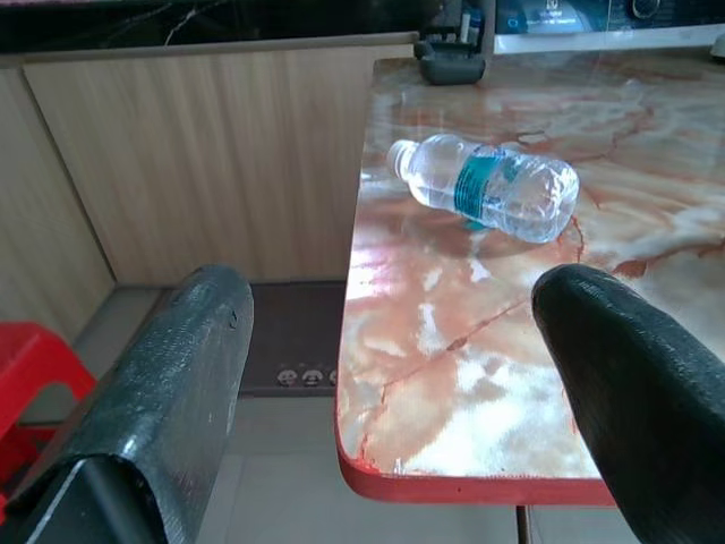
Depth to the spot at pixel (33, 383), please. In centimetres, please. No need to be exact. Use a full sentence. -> The distance between the lens and the spot at pixel (33, 383) is 67 centimetres.
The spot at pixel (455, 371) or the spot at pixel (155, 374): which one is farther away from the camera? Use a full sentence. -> Of the spot at pixel (455, 371) and the spot at pixel (155, 374), the one sitting further away is the spot at pixel (455, 371).
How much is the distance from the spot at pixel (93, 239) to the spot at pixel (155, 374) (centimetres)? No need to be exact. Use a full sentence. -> The straight-line distance between the spot at pixel (93, 239) and the spot at pixel (155, 374) is 151 centimetres.
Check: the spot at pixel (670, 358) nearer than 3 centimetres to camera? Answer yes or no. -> no
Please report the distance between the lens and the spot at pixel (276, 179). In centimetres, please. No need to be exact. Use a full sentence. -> The estimated depth of the spot at pixel (276, 179) from the camera is 125 centimetres.
